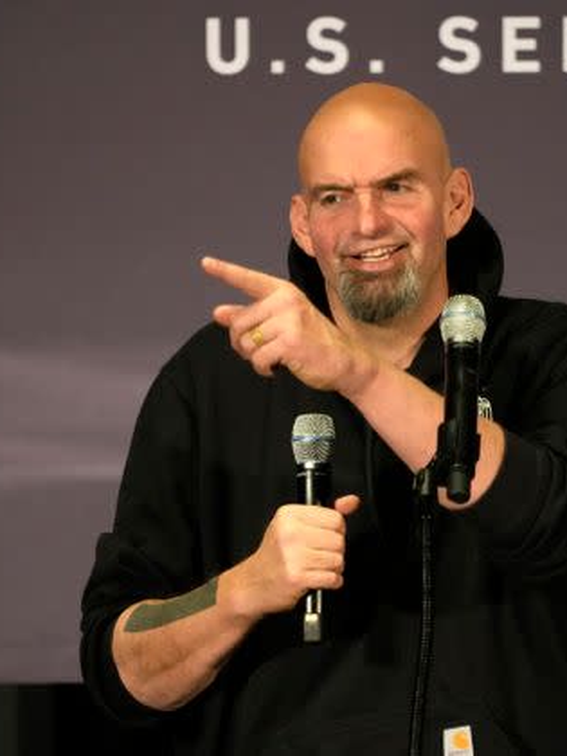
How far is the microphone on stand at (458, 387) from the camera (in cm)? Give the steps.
Edge pixels: (463, 294), (458, 503)
Real size ≈ 22.3 cm
Apparent size = √((463 - 458)² + (503 - 294)²) = 209 px
Focal length ≈ 5480 px
Depth = focal length × real size / apparent size = 5480 × 22.3 / 209 = 584.7 cm
